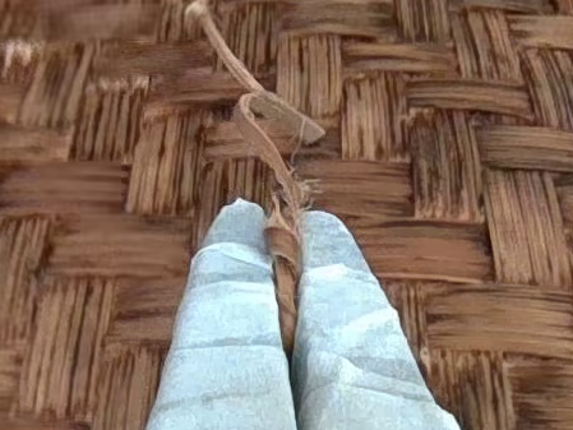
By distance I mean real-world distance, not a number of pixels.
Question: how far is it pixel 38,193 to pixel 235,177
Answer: roughly 0.038 meters

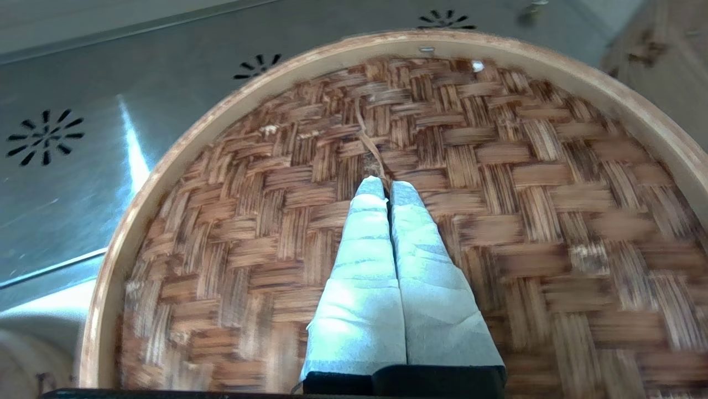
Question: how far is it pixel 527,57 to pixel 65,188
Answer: roughly 0.442 meters

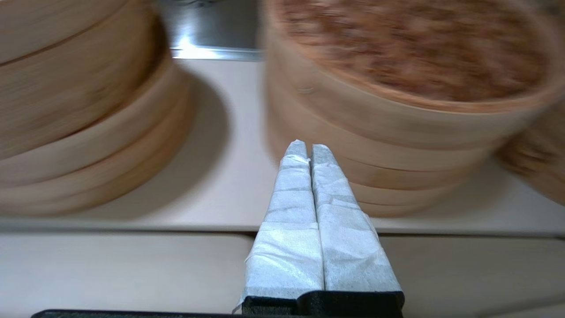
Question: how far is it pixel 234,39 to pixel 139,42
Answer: roughly 0.264 meters

